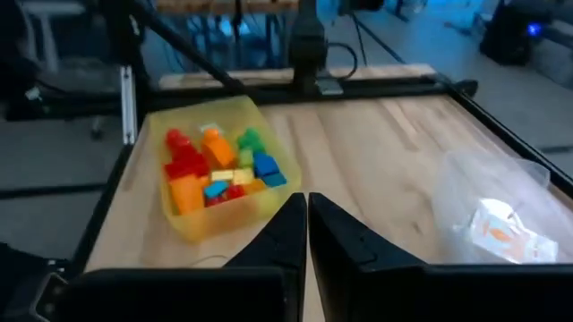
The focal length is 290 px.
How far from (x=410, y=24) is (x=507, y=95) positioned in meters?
1.867

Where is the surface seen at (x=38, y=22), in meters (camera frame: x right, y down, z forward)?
(-1.260, -0.698, 1.483)

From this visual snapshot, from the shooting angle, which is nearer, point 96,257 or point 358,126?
point 96,257

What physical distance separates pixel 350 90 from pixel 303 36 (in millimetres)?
185

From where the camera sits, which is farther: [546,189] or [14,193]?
[14,193]

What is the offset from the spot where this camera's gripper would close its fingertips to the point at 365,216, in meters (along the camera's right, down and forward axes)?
(0.108, 0.066, 0.324)

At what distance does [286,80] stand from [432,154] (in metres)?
0.395

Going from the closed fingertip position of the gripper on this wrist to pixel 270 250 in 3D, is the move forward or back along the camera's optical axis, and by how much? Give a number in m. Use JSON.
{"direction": "back", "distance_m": 0.044}

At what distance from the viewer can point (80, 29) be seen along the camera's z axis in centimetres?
157.4

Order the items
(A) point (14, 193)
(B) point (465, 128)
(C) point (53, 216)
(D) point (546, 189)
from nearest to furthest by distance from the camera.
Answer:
(D) point (546, 189)
(B) point (465, 128)
(C) point (53, 216)
(A) point (14, 193)

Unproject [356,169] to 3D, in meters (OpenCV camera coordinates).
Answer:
(0.124, 0.018, 0.512)

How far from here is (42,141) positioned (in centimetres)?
202.0

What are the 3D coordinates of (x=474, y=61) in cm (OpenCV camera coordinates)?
(209.1, -109.0, 322.3)

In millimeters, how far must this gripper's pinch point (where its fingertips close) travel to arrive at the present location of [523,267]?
76

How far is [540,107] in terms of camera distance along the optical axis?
249.6 centimetres

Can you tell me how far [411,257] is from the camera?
0.201 feet

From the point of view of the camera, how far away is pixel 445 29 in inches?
155.27

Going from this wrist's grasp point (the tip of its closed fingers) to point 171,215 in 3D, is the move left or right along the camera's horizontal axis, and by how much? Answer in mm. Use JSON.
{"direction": "left", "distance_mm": 156}

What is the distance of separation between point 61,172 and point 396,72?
197.7cm

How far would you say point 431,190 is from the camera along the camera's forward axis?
475 millimetres

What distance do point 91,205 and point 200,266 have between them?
21.1 cm

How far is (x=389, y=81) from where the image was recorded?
74.9 cm

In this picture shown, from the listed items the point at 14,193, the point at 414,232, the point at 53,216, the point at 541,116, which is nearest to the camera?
the point at 414,232

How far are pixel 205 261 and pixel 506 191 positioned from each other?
0.484m

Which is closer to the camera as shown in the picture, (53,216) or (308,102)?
(308,102)

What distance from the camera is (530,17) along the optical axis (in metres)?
2.986

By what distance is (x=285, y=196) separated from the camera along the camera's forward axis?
415 mm
